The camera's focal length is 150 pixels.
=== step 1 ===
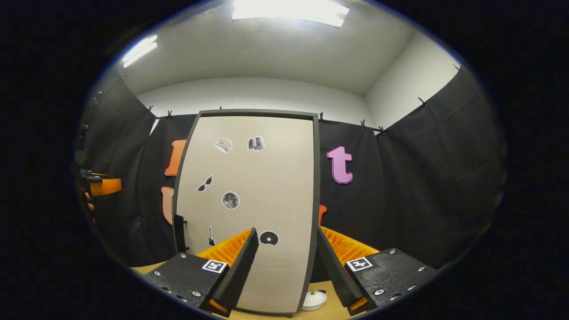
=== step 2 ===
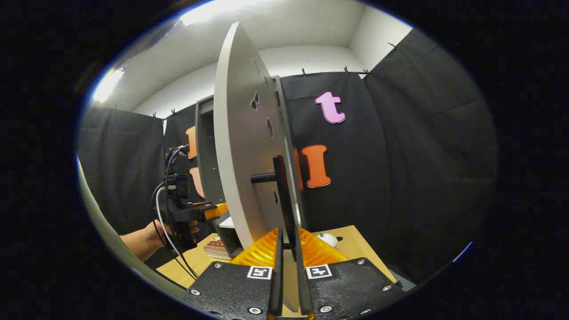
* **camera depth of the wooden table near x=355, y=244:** 0.649m
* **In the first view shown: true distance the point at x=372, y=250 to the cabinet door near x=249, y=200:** 0.302m
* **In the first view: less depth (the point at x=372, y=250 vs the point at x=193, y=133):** the point at x=372, y=250
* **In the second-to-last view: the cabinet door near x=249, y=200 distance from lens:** 0.330m
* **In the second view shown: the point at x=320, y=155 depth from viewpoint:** 0.991m
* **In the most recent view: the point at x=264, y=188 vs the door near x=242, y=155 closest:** the door near x=242, y=155
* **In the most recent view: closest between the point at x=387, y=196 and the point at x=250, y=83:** the point at x=250, y=83
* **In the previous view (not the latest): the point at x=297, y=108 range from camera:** 1.420m
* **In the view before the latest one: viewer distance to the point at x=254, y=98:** 1.389m
